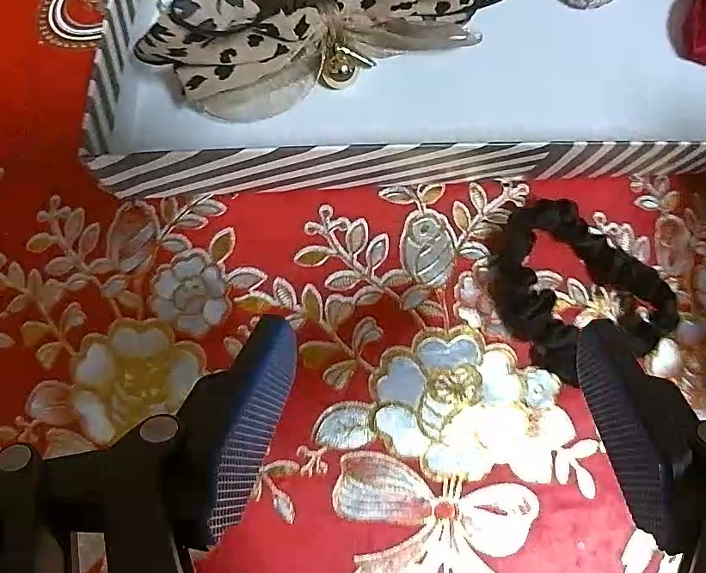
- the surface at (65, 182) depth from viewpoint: 18 cm
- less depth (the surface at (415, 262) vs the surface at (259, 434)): the surface at (259, 434)
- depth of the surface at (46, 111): 18 cm
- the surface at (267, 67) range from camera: 17 cm
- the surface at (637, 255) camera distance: 18 cm
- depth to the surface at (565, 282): 18 cm
